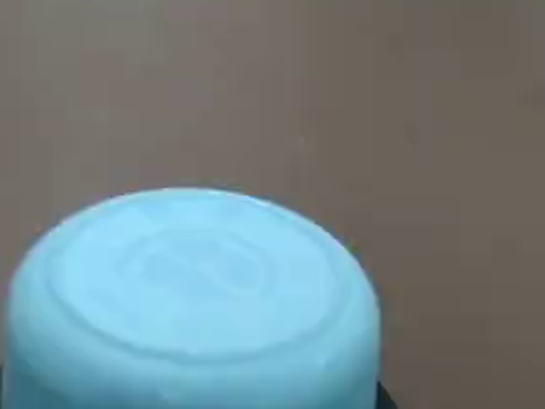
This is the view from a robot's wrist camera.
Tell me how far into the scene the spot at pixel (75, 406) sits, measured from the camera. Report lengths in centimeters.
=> 9.0 centimeters
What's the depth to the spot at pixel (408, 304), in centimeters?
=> 37.7 centimeters
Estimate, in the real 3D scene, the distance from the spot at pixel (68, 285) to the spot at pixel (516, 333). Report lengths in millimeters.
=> 318 millimeters
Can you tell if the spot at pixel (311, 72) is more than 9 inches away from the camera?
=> yes
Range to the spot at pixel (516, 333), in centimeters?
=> 37.3 centimeters
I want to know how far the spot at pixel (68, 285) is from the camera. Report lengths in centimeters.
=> 9.9 centimeters
